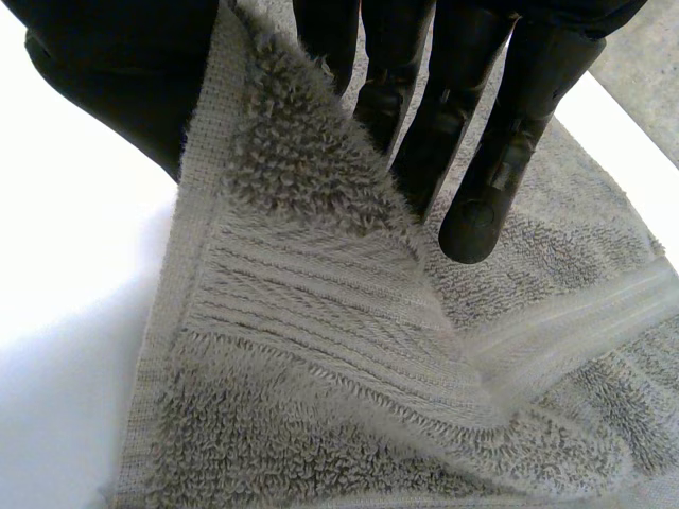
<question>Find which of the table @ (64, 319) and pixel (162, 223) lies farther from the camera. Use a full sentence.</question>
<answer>Checking the table @ (64, 319) against pixel (162, 223), the farther from the camera turns out to be pixel (162, 223).</answer>
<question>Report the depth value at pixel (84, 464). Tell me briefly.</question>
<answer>Pixel (84, 464) has a depth from the camera of 0.099m.</answer>
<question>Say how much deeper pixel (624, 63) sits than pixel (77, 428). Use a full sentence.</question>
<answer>Seen from the camera, pixel (624, 63) lies further off than pixel (77, 428) by about 0.447m.</answer>
